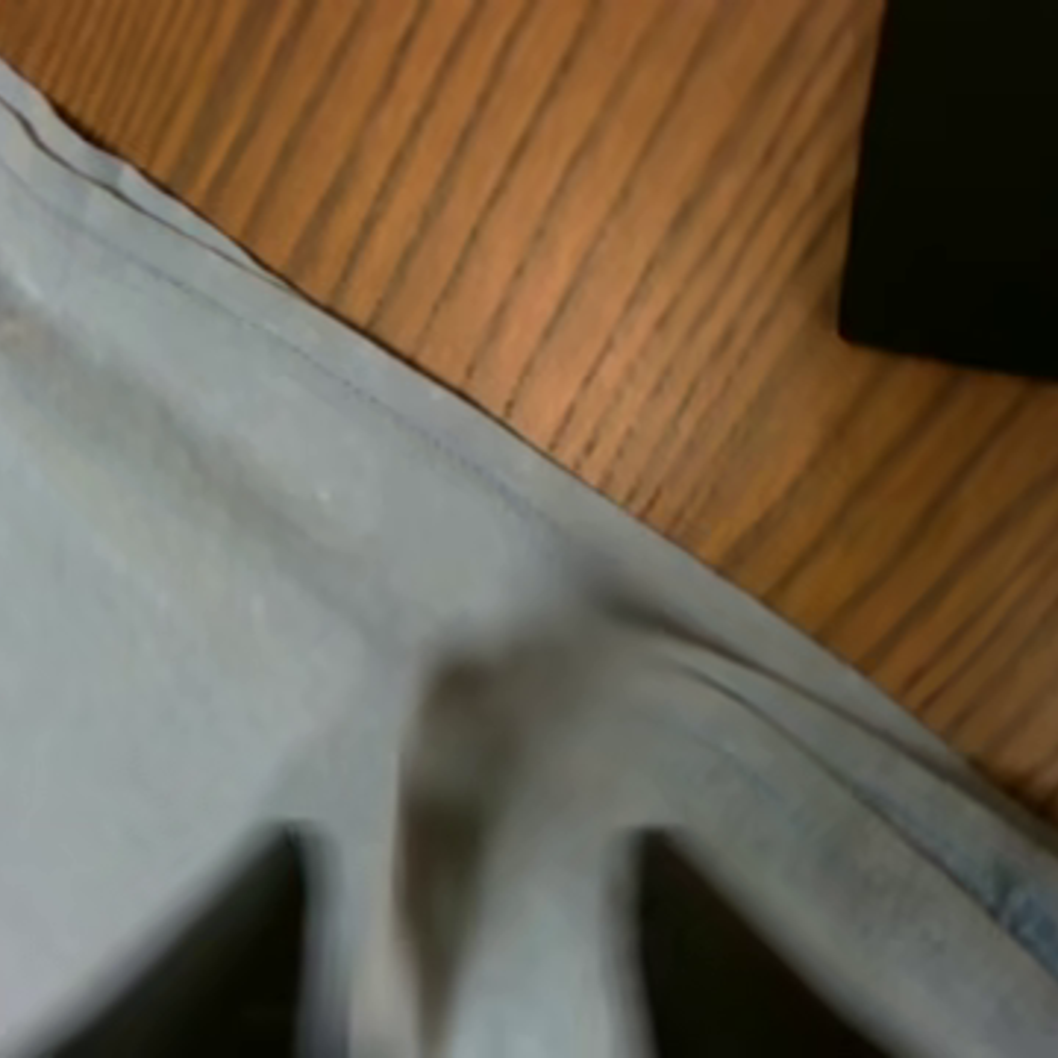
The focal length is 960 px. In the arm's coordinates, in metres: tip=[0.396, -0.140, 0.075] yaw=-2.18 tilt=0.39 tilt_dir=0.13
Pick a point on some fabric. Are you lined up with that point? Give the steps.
Fabric: pixel (60, 592)
Where the gripper would land: (591, 654)
Offset right in the image: about -0.116 m
Offset up in the image: about 0.003 m
Image right, in the arm's axes = (cos(yaw), sin(yaw)) = (cos(-2.18), sin(-2.18)) = (-0.572, -0.820)
Image up, in the arm's axes = (-sin(yaw), cos(yaw)) = (0.820, -0.572)
Move = offset right * image right + offset up * image up = -0.116 * (-0.572, -0.820) + 0.003 * (0.820, -0.572) = (0.069, 0.093) m
Target = tip + move = (0.396, -0.140) + (0.069, 0.093) = (0.465, -0.047) m
Distance to move = sqrt(0.069^2 + 0.093^2) = 0.116 m
Lined up (within 0.02 m)? 0.116 >= 0.02, so no
